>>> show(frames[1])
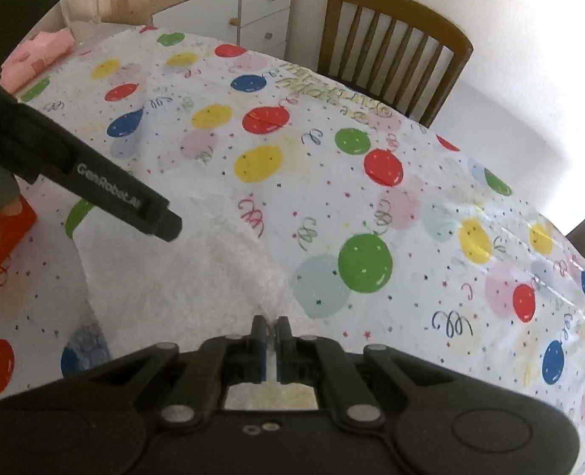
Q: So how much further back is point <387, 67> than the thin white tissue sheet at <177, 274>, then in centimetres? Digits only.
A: 66.1
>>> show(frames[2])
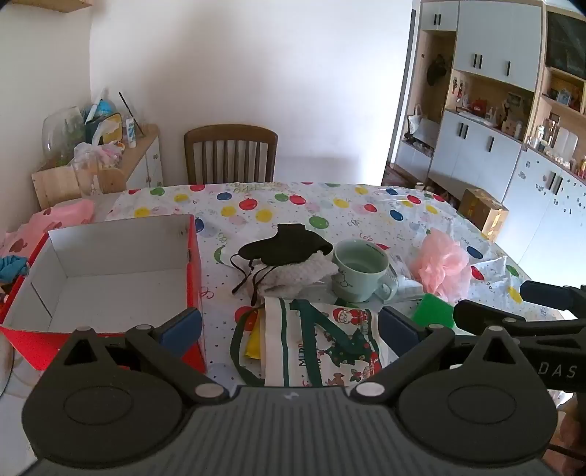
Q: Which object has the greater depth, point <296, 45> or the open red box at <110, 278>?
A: point <296, 45>
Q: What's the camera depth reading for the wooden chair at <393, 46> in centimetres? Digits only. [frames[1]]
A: 79.2
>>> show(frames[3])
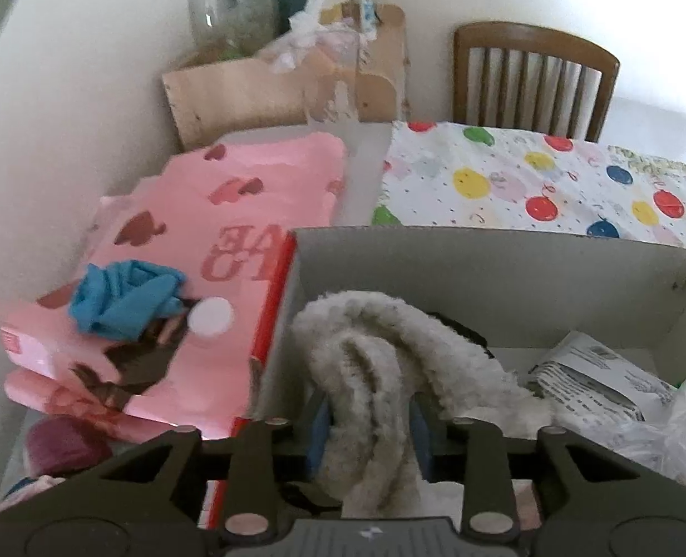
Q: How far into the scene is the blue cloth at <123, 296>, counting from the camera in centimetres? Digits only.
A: 30.0
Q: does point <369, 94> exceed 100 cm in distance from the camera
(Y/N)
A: N
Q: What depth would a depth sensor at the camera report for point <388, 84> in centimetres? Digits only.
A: 51.0
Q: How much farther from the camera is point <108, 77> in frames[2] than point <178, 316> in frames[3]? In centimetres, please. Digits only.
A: 55.7
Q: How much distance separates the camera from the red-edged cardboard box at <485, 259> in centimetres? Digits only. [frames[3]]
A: 23.2
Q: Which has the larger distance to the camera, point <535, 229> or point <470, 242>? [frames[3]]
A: point <535, 229>
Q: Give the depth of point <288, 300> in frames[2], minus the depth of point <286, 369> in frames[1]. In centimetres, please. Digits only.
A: 27.1
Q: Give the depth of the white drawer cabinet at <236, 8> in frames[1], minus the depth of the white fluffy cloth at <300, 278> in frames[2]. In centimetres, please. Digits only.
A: 25.5
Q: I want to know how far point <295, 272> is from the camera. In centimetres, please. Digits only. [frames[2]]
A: 36.4
